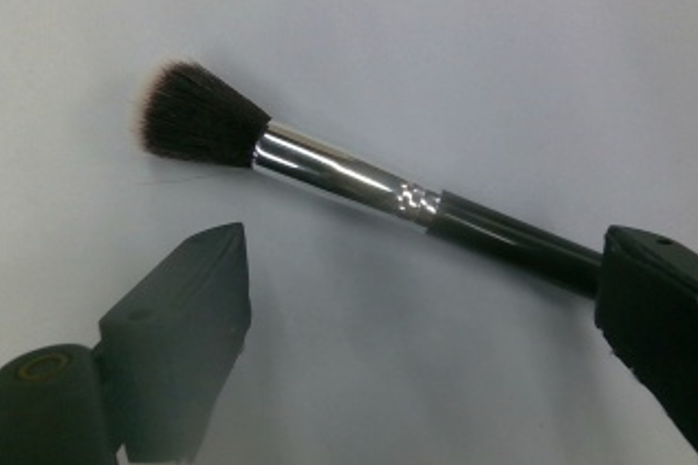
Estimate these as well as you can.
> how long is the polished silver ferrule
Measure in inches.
1.8 inches.
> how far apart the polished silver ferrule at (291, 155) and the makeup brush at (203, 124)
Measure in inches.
0.8 inches.
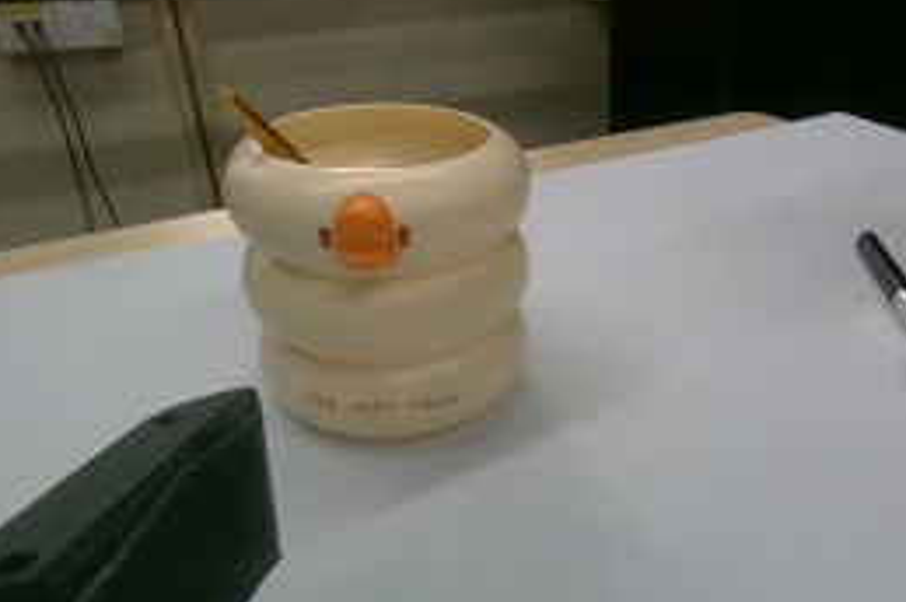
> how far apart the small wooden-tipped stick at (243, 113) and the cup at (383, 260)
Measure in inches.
2.4 inches.
